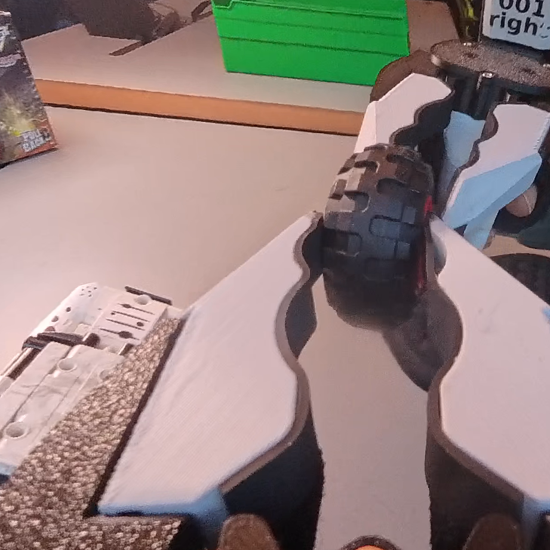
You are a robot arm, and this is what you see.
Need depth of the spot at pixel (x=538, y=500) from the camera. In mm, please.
~57 mm
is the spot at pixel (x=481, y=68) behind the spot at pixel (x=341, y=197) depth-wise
yes
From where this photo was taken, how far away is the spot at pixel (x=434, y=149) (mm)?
~231 mm
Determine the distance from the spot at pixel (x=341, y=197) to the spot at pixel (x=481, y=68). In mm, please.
~141 mm
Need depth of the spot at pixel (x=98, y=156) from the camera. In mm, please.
~617 mm
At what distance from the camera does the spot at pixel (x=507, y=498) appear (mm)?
~60 mm
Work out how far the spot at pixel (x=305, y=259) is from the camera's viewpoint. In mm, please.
~122 mm
